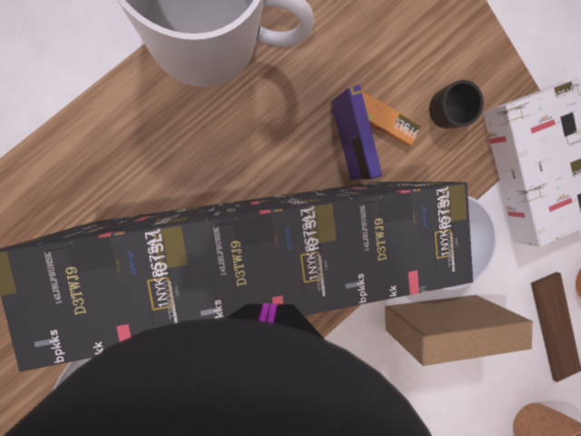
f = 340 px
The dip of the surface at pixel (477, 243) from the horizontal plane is 59 deg.
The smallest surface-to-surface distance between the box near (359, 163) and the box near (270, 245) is 5 mm.
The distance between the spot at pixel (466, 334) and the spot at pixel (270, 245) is 189 mm.
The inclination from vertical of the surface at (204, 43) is 1 deg.
